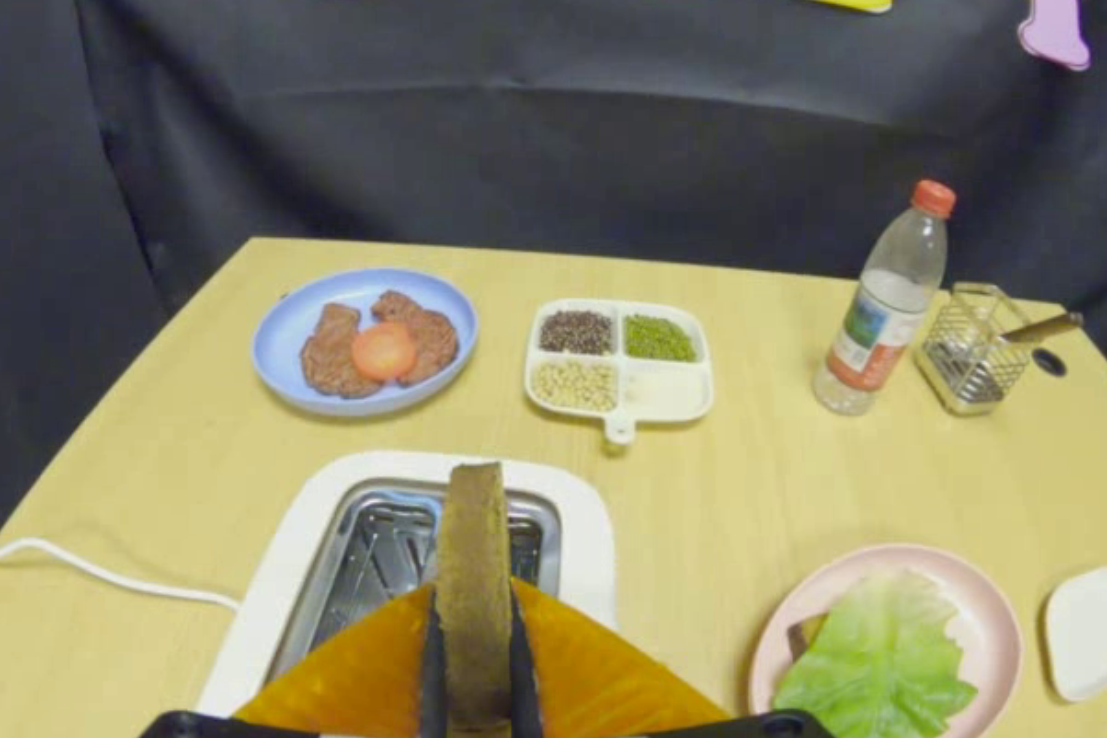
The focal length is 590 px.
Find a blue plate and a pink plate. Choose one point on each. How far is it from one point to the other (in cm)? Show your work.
Blue plate: pixel (355, 288), depth ≈ 58.7 cm
Pink plate: pixel (878, 558), depth ≈ 29.6 cm
Gap in the image plane ≈ 44.6 cm
Depth gap = 58.7 - 29.6 = 29.1 cm
Straight-line distance = √(gap in the image plane² + depth gap²) = √(44.6² + 29.1²) = 53.3 cm
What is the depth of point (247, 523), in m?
0.35
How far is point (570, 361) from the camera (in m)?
0.50
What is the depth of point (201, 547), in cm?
33.1
